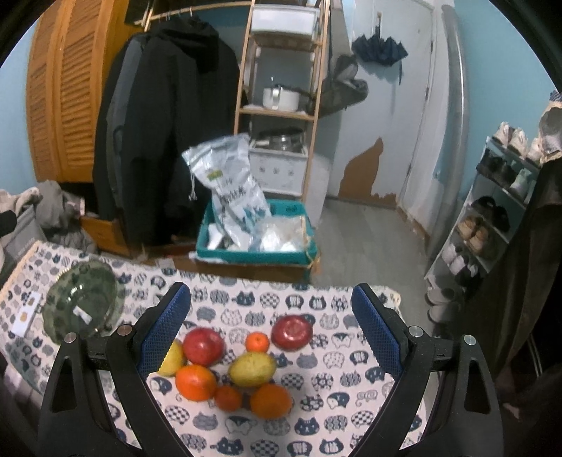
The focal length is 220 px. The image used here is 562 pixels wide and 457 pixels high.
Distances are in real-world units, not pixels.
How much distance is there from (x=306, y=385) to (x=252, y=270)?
1.239ft

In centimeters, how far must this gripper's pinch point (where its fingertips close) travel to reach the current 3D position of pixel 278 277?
53.7

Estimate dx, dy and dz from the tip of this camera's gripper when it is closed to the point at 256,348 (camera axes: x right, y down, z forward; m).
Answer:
(-0.027, 0.173, 0.203)

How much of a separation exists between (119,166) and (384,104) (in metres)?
1.660

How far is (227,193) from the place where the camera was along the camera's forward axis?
623 mm

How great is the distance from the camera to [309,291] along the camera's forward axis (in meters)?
0.454

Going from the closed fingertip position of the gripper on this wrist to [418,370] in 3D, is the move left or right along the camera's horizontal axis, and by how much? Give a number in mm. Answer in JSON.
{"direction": "right", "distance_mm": 50}

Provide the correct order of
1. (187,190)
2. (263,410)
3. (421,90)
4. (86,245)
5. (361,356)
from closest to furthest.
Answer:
(263,410)
(361,356)
(187,190)
(86,245)
(421,90)

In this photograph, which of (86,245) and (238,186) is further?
(86,245)

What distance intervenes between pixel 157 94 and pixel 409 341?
73.4cm

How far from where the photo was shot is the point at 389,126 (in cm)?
135.0

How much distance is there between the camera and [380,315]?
0.269 feet

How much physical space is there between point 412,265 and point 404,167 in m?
0.869

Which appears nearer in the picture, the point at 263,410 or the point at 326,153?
the point at 263,410

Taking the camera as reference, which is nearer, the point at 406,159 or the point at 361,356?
the point at 361,356

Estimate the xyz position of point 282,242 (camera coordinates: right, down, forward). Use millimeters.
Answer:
(32, 44, 642)

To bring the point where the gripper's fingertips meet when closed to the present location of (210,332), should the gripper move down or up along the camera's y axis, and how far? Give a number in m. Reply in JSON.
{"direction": "down", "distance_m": 0.139}

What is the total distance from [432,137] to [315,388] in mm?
1783

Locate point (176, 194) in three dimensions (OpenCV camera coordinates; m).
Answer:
(-0.328, -0.114, 0.696)

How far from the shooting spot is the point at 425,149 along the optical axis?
131.9 cm

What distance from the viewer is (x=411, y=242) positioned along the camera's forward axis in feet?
4.413

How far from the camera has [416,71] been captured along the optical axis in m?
1.047

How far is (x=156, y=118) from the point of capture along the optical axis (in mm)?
521

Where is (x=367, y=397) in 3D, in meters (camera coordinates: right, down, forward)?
(0.170, 0.302, 0.270)

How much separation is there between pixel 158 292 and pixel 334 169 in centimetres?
152.1

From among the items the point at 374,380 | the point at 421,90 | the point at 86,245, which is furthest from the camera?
the point at 421,90

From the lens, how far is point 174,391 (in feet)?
0.853
